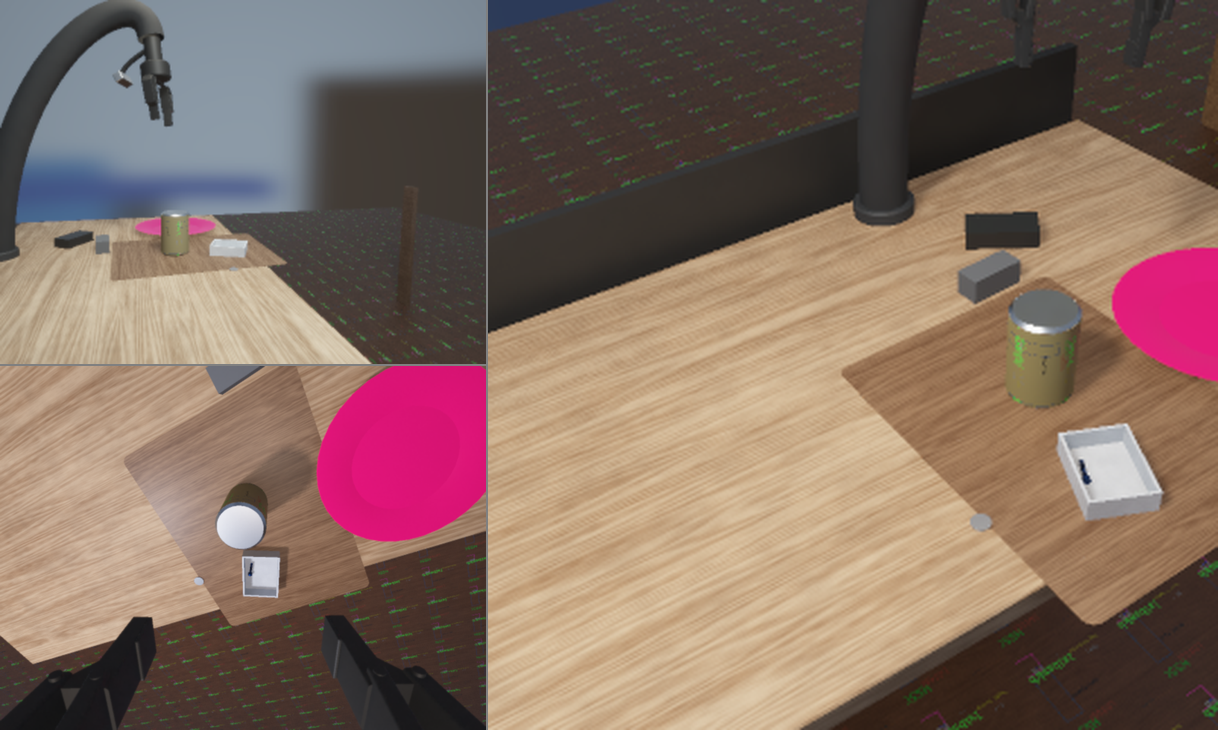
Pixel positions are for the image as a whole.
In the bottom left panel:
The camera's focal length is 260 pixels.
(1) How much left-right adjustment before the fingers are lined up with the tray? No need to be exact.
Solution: 4 cm right
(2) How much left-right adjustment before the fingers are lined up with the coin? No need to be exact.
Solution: 9 cm left
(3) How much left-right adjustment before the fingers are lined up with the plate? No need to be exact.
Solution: 26 cm right
